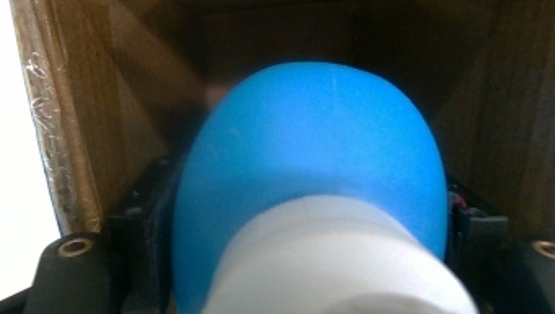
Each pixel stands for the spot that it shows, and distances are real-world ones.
Can you measure point (325, 44) to point (501, 12)? No need to be exact. Say it as you would aloud. thirteen centimetres
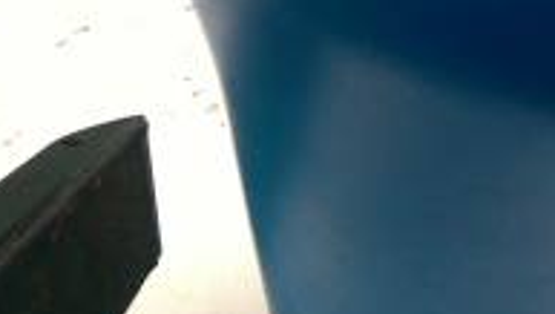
Can you measure point (99, 21) to point (228, 191)? No need to be exact. Say it as you would aloud. eleven centimetres
